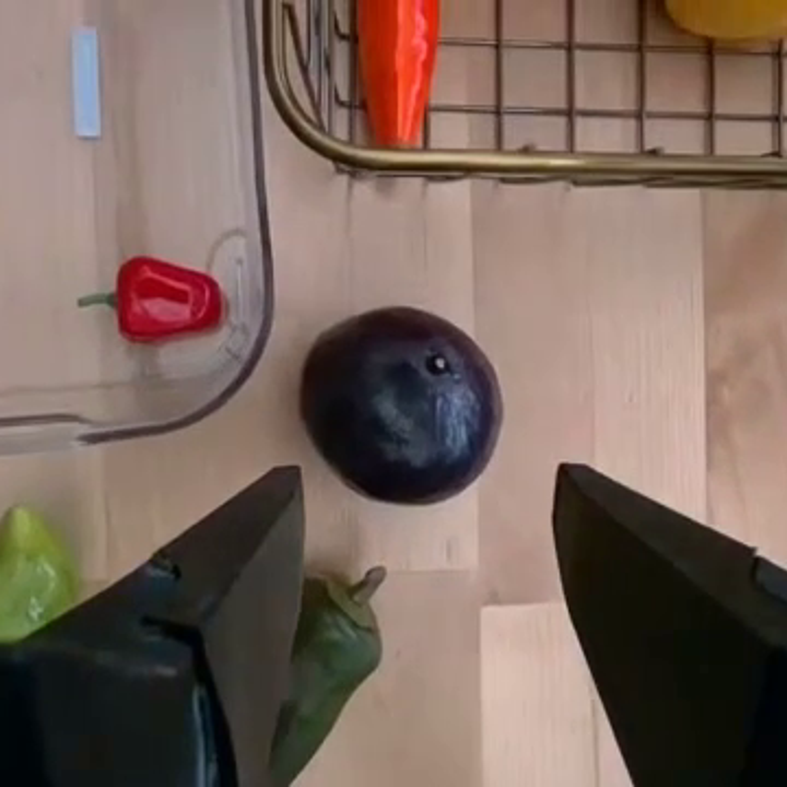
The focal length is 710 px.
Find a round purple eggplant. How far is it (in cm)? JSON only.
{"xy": [403, 403], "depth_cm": 22.0}
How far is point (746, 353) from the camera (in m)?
0.284
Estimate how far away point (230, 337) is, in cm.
26.5
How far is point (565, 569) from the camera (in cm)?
10.1
